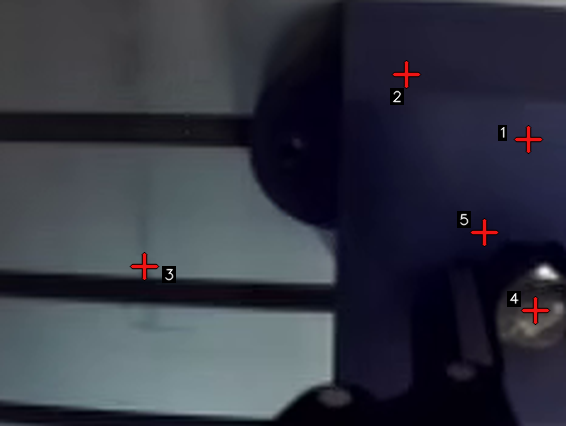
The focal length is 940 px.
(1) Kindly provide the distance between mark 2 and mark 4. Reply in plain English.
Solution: Close to 5.0cm.
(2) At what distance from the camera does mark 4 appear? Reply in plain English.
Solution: Approximately 16.8cm.
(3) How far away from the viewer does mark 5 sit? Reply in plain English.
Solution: Estimated at 17.0cm.
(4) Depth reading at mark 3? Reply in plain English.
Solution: Somewhere near 26.2cm.
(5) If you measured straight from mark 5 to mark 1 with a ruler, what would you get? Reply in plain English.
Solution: They're about 2.0cm apart.
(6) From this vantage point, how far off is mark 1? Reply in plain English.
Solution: Maybe 16.1cm.
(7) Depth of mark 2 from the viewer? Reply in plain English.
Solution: Close to 16.9cm.
